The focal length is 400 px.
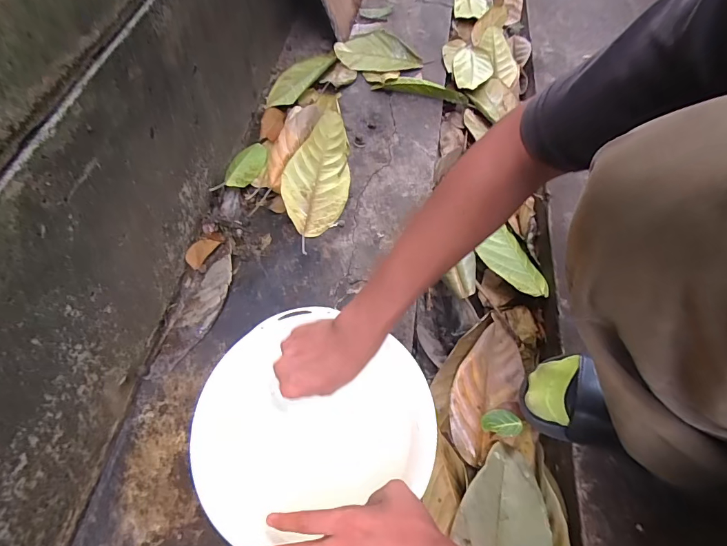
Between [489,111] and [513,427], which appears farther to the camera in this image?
[489,111]

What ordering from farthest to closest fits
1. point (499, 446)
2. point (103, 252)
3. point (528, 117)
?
point (499, 446), point (103, 252), point (528, 117)

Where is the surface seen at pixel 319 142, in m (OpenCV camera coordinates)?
(-0.077, -0.229, 0.696)

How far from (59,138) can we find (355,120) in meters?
0.53

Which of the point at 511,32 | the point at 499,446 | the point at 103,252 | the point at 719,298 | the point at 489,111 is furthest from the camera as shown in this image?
the point at 511,32

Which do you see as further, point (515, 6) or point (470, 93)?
point (515, 6)

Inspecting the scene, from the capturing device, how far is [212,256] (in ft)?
1.97

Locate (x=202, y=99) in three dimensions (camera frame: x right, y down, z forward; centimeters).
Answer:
(-23.8, -25.7, 58.9)

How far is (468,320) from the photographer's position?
0.61 meters

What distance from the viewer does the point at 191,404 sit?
0.51m

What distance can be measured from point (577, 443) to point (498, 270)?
0.26 metres

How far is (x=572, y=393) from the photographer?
19.48 inches

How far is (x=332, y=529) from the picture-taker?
34.6cm

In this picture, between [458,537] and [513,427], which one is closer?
[458,537]

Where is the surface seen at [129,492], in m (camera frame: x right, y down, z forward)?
(-0.269, 0.252, 0.456)

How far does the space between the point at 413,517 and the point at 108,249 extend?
41.1 cm

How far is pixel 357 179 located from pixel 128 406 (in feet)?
1.60

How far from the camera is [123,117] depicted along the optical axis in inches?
16.90

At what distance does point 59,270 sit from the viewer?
37.6 cm

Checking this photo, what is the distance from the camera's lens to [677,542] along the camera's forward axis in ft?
1.42

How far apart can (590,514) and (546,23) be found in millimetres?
1020

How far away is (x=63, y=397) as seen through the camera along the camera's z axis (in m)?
0.40

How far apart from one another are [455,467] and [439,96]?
0.69 m
